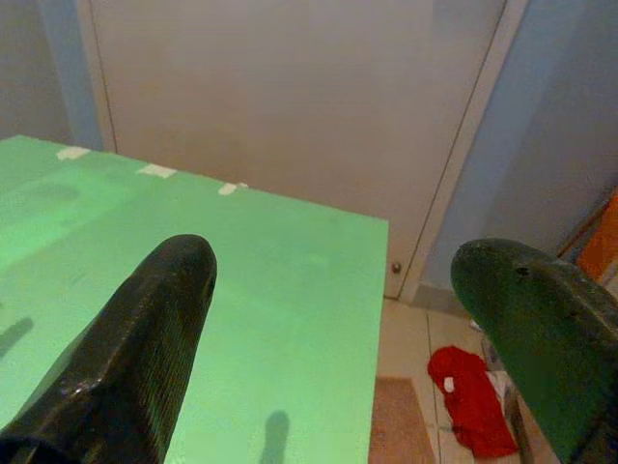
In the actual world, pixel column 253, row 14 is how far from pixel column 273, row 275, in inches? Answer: 26.9
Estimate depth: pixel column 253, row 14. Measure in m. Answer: 0.857
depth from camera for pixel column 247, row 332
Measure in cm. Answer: 36.0
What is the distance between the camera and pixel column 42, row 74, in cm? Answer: 96.2
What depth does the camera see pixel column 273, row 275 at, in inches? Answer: 17.0
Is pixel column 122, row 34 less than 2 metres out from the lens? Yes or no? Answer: yes
